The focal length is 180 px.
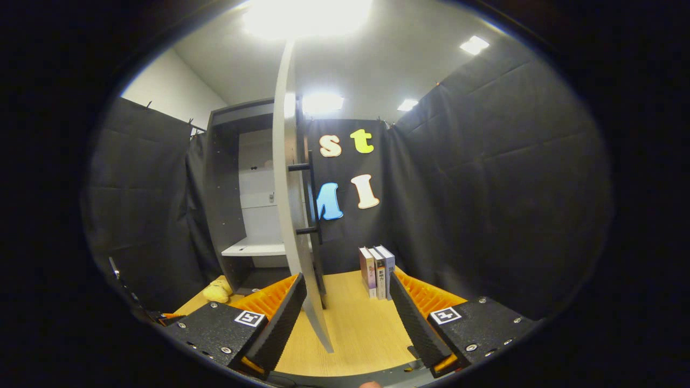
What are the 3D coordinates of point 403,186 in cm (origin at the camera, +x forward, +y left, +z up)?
(65.8, -22.8, 5.4)

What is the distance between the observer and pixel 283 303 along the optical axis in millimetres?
90

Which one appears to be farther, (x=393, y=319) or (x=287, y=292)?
(x=393, y=319)

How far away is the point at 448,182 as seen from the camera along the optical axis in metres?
0.44

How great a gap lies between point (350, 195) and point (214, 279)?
0.63m

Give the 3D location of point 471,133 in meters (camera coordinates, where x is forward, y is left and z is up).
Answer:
(0.322, -0.316, 0.184)

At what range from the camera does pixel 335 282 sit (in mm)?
444

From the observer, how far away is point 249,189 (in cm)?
38.6

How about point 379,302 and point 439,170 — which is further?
point 439,170

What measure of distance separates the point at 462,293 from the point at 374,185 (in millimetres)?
587

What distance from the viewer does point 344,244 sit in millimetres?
649

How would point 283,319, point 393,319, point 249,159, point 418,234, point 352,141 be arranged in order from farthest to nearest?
point 352,141
point 418,234
point 249,159
point 393,319
point 283,319

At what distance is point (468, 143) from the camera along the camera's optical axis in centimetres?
33.8

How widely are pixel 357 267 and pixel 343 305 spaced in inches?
12.19

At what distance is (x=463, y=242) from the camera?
0.38 metres

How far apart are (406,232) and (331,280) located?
33.3 centimetres

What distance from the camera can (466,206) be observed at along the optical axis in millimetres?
379

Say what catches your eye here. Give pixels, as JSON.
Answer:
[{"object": "open cabinet door", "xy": [294, 237]}]
